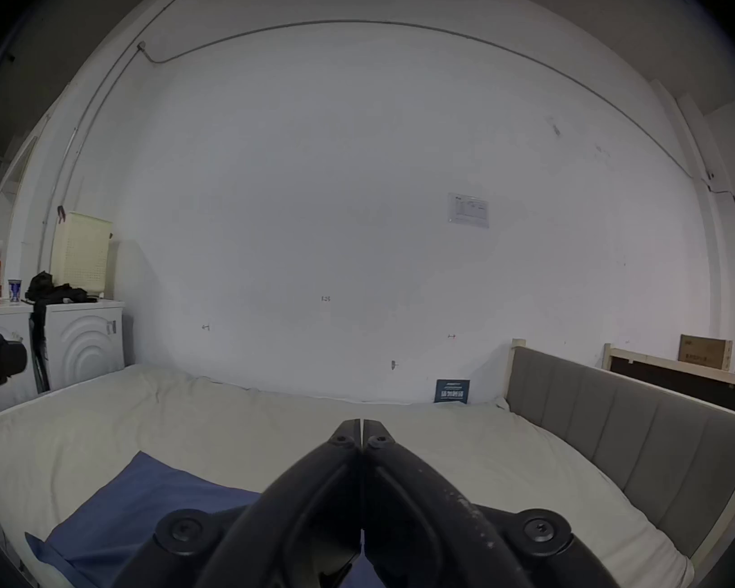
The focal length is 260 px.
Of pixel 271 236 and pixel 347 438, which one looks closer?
pixel 347 438

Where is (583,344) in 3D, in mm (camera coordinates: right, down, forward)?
(1329, 283, 1182)

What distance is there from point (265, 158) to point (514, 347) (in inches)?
63.53

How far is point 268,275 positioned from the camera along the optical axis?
1.183m

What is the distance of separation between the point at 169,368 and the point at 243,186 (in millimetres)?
1110

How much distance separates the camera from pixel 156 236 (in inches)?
46.75

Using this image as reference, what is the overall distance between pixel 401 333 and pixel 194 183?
1.444 meters

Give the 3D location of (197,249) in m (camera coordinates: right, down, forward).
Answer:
(-0.918, -0.255, 1.184)

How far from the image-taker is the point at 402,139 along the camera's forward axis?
1.219 metres

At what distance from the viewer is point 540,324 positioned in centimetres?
119.1

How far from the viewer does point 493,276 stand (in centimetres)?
120.2

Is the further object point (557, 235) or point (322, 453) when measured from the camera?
point (557, 235)

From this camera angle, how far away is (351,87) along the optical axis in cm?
121.6

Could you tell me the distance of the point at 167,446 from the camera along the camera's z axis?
0.483 m

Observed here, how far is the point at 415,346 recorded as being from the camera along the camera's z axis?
1.180 meters

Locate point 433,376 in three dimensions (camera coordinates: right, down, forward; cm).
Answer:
(32.0, 39.9, 117.3)

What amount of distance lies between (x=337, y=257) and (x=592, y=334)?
1.605 m

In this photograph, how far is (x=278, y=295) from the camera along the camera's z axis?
3.871ft

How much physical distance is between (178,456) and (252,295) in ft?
2.727

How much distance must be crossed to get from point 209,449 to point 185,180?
57.35 inches

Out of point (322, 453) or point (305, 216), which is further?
point (305, 216)
